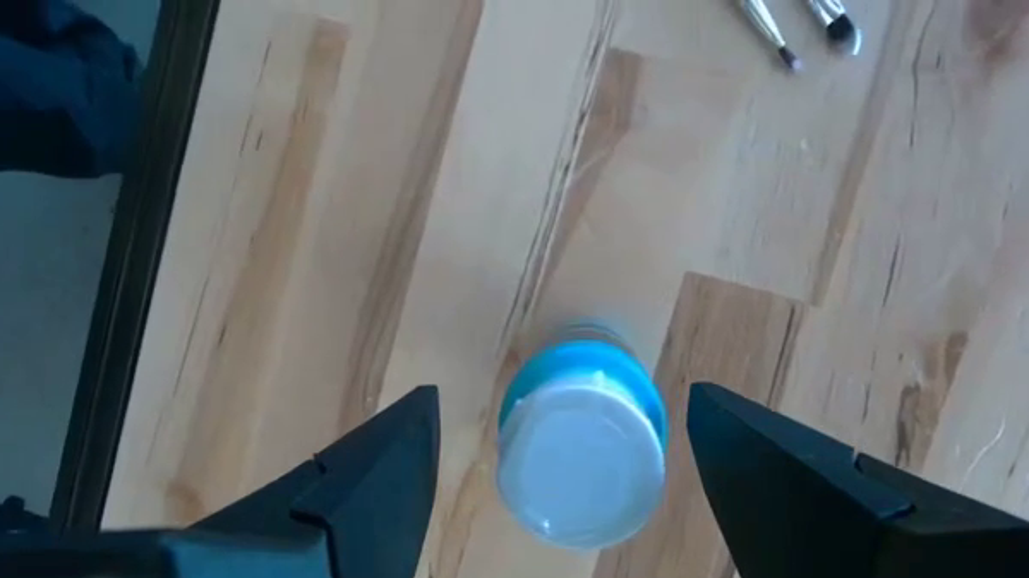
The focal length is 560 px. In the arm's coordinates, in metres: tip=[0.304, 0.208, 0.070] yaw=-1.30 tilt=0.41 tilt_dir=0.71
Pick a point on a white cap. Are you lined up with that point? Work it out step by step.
White cap: pixel (583, 455)
Spot straight below the gripper: (575, 402)
Gap right in the image ≈ 0.003 m
Gap up in the image ≈ -0.004 m
Image right, in the arm's axes = (cos(yaw), sin(yaw)) = (cos(-1.30), sin(-1.30)) = (0.267, -0.964)
Image up, in the arm's axes = (-sin(yaw), cos(yaw)) = (0.964, 0.267)
Move = gap right · image right + gap up · image up = 0.003 · (0.267, -0.964) + (-0.004) · (0.964, 0.267) = (-0.003, -0.004) m
New position = tip + move = (0.304, 0.208) + (-0.003, -0.004) = (0.301, 0.204) m
Distance to move = √((-0.003)² + (-0.004)²) = 0.005 m
Lined up (within 0.02 m)? 0.005 < 0.02, so yes
